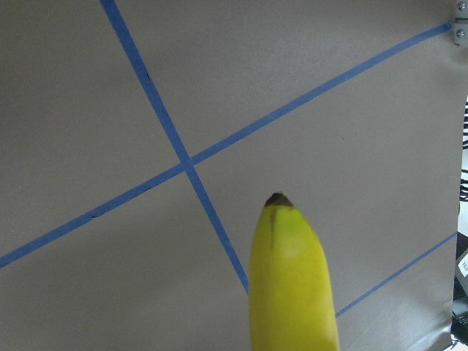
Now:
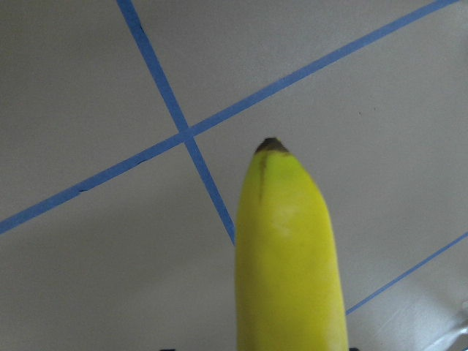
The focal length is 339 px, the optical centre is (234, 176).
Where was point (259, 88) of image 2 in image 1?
[252, 122]
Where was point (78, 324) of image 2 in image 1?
[89, 335]
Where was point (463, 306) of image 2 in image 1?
[445, 306]
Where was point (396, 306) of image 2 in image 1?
[381, 309]
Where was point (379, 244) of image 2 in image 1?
[363, 253]
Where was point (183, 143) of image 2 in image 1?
[184, 172]
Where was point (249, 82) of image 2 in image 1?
[243, 116]
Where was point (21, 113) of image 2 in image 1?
[42, 153]
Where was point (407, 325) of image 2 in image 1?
[391, 326]
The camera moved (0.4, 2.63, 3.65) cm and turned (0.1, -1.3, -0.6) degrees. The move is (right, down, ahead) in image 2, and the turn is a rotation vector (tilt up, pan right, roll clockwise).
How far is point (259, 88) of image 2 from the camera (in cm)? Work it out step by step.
Same point in image 1: (252, 122)
Lens distortion: small
Corrected for the turn = (252, 122) rotated by (-0.1, 1.3, 0.6) degrees = (260, 123)
Shift in y = 123 - 88 = 35 px
Pixels from centre = 123 - 176 = -53 px
Depth = (focal length × move down - pixels from centre × move ahead) / shift = (339 × 2.63 - (-53) × 3.65) / 35 = (891.57 - (-193.45)) / 35 = 1085.02 / 35 = 31.0 cm
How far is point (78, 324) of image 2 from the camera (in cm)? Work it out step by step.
Same point in image 1: (89, 335)
Lens distortion: small
Corrected for the turn = (89, 335) rotated by (-0.1, 1.3, 0.6) degrees = (96, 333)
Shift in x = 96 - 78 = 18 px
Pixels from centre = 96 - 234 = -138 px
Depth = (focal length × move right - pixels from centre × move ahead) / shift = (339 × 0.4 - (-138) × 3.65) / 18 = (135.6 - (-503.7)) / 18 = 639.3 / 18 = 35.5 cm
